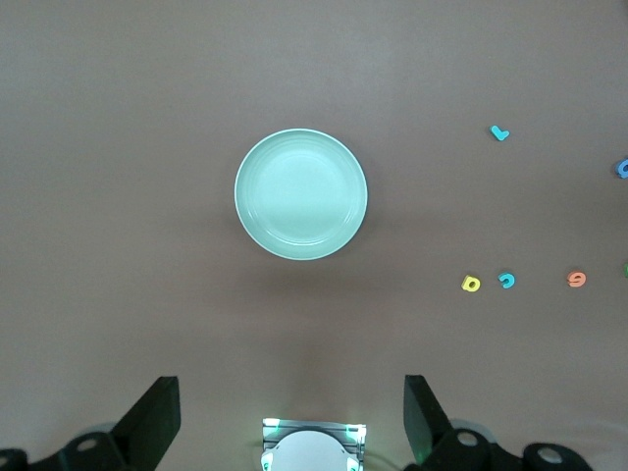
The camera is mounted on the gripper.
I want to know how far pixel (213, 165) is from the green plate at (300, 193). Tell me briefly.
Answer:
About 14.1 centimeters apart.
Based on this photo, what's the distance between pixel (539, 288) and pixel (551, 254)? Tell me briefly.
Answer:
roughly 6.0 centimeters
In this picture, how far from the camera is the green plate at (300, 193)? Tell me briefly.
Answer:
Looks like 58.6 centimeters.
